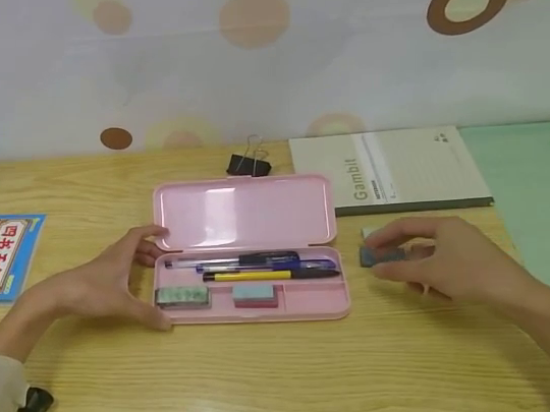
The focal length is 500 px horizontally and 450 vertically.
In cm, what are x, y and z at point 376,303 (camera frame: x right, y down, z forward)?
(10.0, 11.1, 54.3)

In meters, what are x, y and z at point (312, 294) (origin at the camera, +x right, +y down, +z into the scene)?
(0.037, 0.102, 0.537)

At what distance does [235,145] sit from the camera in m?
0.683

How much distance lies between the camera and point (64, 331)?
500 millimetres

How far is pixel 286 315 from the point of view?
524 millimetres

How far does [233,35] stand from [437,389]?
440mm

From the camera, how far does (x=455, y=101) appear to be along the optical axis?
26.72 inches

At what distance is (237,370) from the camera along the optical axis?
0.484m

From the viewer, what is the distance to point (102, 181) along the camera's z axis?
660 millimetres

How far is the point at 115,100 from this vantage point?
61.6 cm

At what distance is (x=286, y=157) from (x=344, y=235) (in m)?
0.145

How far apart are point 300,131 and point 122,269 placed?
0.330 metres

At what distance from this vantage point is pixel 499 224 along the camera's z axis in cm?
60.8

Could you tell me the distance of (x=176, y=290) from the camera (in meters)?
0.515

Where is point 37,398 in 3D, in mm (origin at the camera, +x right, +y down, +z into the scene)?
(-212, 193, 415)
